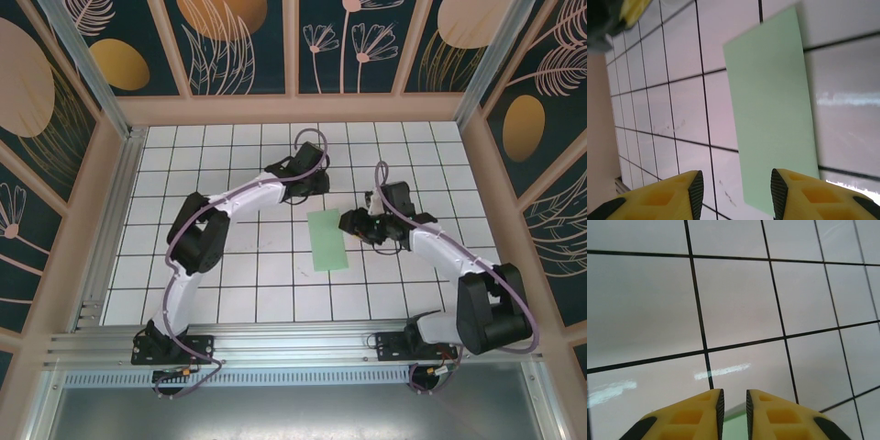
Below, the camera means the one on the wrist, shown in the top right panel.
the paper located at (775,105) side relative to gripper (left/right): right
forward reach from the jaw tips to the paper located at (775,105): 9.4 cm
